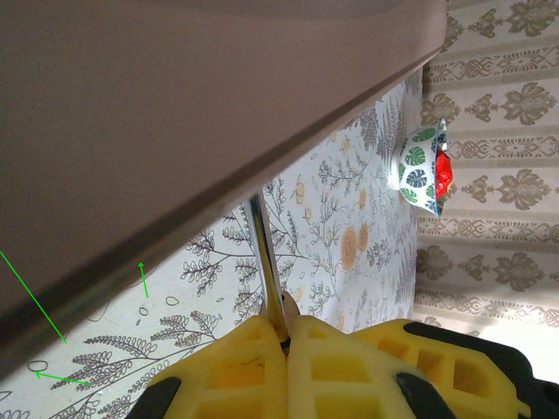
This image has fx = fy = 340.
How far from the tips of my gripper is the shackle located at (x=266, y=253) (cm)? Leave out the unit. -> 2.7
